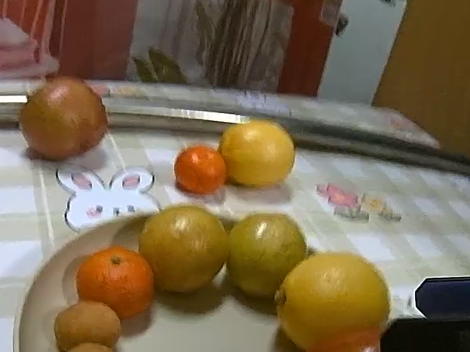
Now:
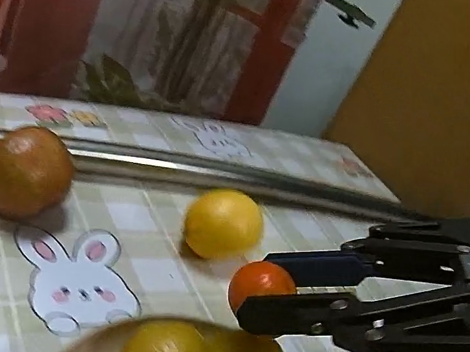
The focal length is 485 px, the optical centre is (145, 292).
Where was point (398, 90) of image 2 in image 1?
[435, 48]
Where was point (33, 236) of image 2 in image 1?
[73, 172]
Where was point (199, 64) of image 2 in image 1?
[243, 50]
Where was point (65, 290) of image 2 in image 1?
[99, 209]
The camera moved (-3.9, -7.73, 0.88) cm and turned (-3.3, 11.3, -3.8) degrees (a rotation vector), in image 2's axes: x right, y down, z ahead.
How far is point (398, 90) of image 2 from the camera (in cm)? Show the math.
In image 1: (435, 48)
Lens distortion: too large to triangulate
Depth by eye ≈ 65.1 cm
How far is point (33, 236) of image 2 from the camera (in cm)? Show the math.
In image 1: (73, 172)
Lens distortion: small
With the camera's turn undone = (73, 172) rotated by (3.3, -11.3, 3.8) degrees = (-21, 127)
Disparity in y = 127 - 236 = -109 px
Pixels from centre = 127 - 292 = -165 px
Depth = (focal length · move down - pixels from centre · move ahead) / disparity = (485 · (-7.73) - (-165) · 0.88) / (-109) = (-3749.05 - (-145.2)) / (-109) = -3603.85 / (-109) = 33.1 cm
